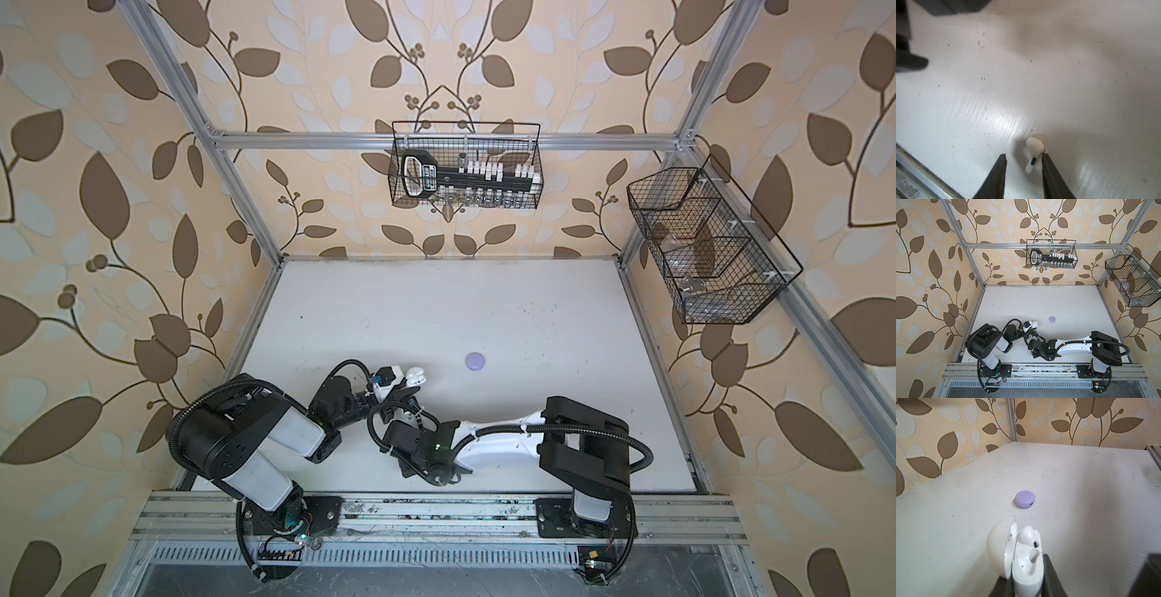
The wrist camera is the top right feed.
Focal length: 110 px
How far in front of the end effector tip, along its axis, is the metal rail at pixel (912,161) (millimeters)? 26 mm from the fingertips.
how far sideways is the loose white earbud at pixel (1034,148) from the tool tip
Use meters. Close to 0.011 m right.
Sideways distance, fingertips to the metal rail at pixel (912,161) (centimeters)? Around 13.6 cm left.
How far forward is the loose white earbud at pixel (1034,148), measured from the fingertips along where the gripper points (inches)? The loose white earbud at pixel (1034,148): 0.4 in.
